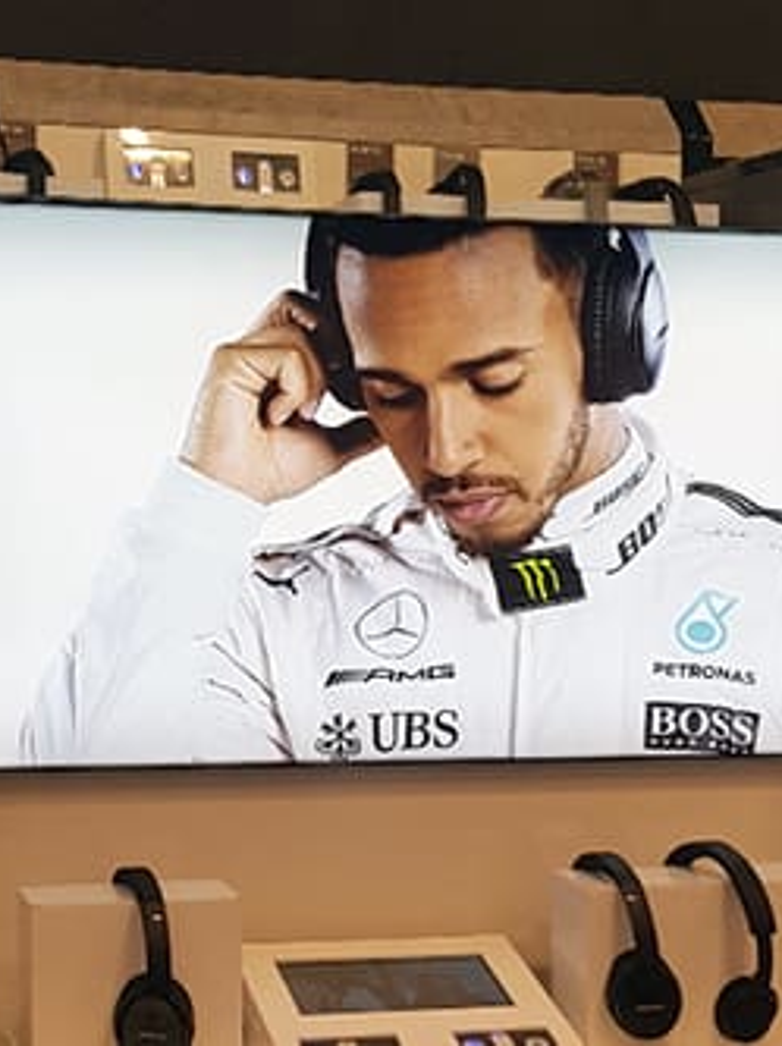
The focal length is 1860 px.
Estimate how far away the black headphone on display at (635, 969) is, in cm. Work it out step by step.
Edges: (606, 850), (654, 1040)
Real size ≈ 19.0 cm
Size in pixels = √((654 - 606)² + (1040 - 850)²) = 196 px
Distance from the camera = focal length · real size / size in pixels = 1860 · 19.0 / 196 = 180.3 cm
